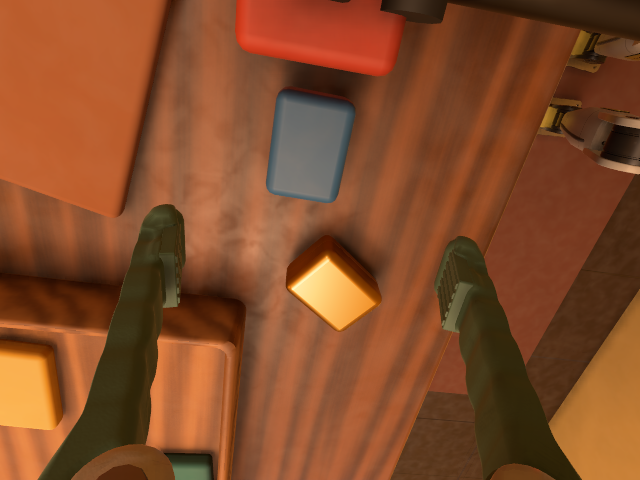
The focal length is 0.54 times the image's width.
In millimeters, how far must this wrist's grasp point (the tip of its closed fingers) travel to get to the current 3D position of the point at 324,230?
226

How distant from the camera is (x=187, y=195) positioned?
1.239ft

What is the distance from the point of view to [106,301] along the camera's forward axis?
39.3cm

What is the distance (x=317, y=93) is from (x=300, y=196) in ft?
0.298

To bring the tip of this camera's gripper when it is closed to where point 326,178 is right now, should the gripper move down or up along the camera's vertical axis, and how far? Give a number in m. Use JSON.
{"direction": "up", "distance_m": 0.061}

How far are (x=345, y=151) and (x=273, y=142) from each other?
0.064 m

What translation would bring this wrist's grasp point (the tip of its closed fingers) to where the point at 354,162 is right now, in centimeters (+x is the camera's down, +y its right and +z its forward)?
(-8.5, 3.8, 19.2)

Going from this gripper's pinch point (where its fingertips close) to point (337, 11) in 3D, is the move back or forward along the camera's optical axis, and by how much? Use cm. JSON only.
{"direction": "forward", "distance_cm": 6.3}

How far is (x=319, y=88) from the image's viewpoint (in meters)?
0.335

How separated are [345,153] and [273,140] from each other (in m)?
0.065

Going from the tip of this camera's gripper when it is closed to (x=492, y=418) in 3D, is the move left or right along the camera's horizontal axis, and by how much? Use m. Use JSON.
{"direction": "right", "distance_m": 0.048}

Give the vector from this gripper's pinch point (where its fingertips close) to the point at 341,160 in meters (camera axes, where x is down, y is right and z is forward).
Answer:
(-0.076, 0.021, 0.141)

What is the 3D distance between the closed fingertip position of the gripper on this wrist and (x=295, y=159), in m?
0.159

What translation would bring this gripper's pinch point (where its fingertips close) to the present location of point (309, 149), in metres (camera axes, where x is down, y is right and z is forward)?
(-0.084, -0.007, 0.134)

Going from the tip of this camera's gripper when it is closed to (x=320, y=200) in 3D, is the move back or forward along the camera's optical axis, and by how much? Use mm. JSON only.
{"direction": "forward", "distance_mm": 158}

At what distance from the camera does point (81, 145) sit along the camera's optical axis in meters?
0.330

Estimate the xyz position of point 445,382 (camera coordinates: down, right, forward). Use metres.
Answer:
(0.638, 0.562, 1.586)

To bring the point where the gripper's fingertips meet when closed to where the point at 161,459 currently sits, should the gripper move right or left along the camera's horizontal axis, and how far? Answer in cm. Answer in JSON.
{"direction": "left", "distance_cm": 2.7}

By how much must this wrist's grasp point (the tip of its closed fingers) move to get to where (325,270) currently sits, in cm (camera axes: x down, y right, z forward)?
(2.7, 0.8, 19.1)

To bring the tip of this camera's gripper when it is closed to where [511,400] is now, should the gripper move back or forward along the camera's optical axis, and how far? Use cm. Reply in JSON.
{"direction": "back", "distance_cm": 8.5}
